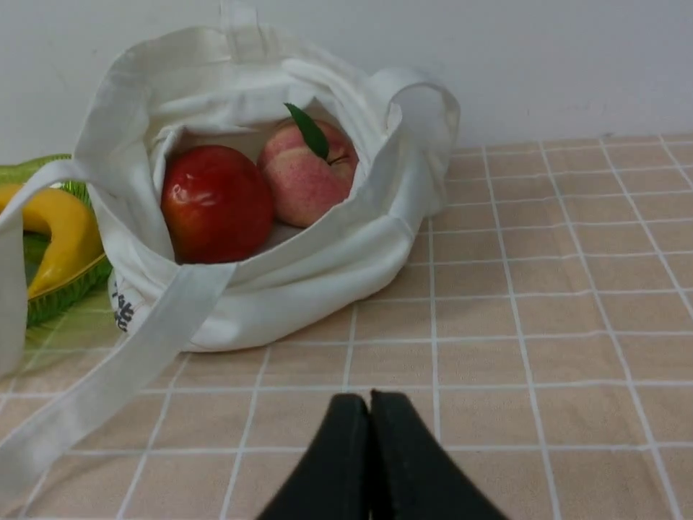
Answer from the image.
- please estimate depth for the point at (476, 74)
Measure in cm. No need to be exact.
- Approximately 57cm.
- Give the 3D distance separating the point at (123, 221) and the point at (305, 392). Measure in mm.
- Approximately 145mm.
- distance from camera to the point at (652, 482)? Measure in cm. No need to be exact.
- Approximately 29cm.
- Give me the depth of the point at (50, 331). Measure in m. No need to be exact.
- Approximately 0.41m.
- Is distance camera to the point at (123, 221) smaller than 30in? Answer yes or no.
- Yes.
